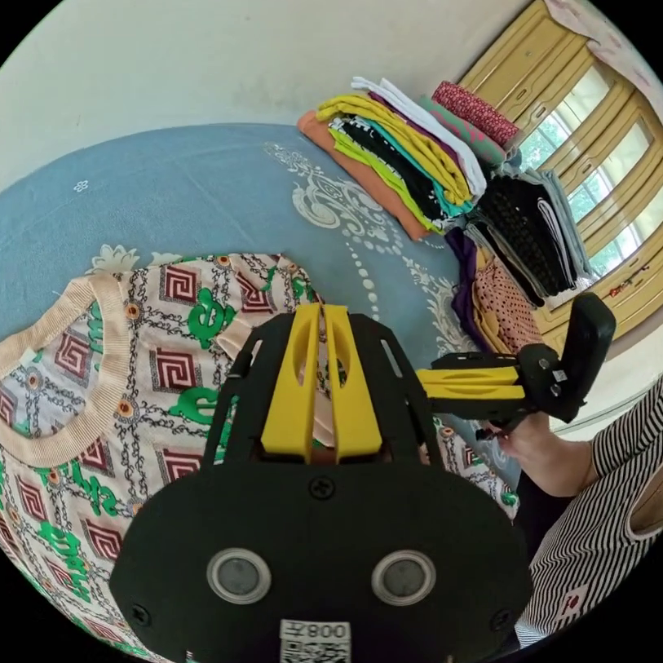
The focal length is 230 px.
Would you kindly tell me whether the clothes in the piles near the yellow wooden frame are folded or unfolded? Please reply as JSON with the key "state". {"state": "folded"}
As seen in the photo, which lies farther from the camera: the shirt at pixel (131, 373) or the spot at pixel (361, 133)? the spot at pixel (361, 133)
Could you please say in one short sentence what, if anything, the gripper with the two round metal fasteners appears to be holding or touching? Its yellow jaws look closed over the patterned garment, but I can't tell whether they are gripping any fabric.
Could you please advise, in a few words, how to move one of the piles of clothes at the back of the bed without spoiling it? Support it from underneath, keeping it level
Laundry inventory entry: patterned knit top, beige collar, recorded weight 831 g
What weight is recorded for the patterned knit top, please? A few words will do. 831 g
